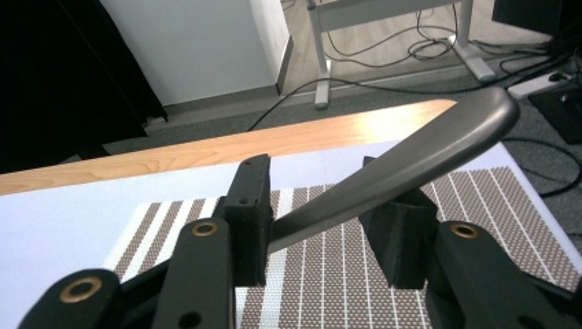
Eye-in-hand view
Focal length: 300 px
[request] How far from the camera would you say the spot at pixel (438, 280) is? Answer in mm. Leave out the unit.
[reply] 70
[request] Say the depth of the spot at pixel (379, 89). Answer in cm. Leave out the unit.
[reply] 151.9
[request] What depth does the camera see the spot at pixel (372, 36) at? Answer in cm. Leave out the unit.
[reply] 201.2
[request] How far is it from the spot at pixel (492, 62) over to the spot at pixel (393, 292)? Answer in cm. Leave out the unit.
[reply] 168.9
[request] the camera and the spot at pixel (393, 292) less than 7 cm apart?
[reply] no
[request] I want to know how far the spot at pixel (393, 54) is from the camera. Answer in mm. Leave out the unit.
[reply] 1751
